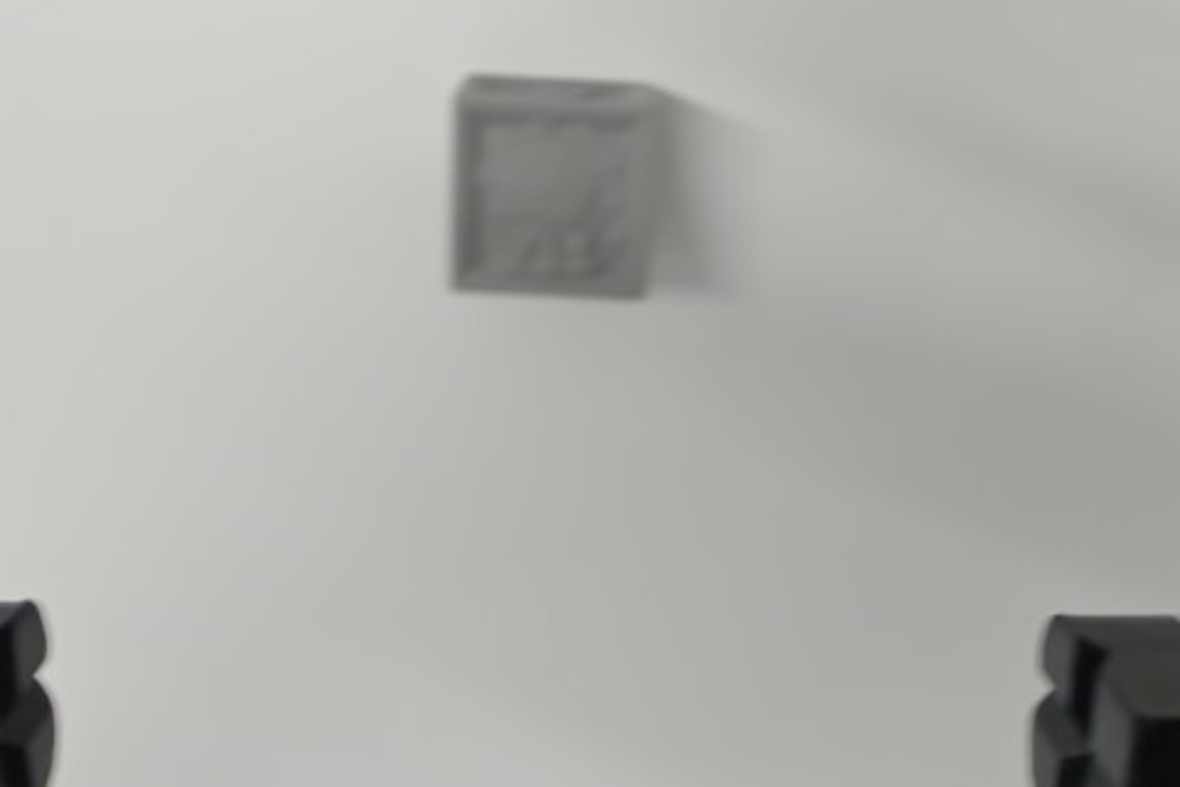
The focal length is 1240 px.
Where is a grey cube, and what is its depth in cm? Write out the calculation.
Position in the image: (559, 156)
Edge pixels: (458, 182), (654, 191)
Span in the image = sqrt((654 - 458)**2 + (191 - 182)**2) = 196 px
Actual span ~ 5.2 cm
Distance from the camera = focal length * actual span / span in the image = 1240 * 5.2 / 196 = 32.9 cm
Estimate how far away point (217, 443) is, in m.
0.40
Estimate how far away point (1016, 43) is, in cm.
36.7
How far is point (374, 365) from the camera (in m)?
0.40
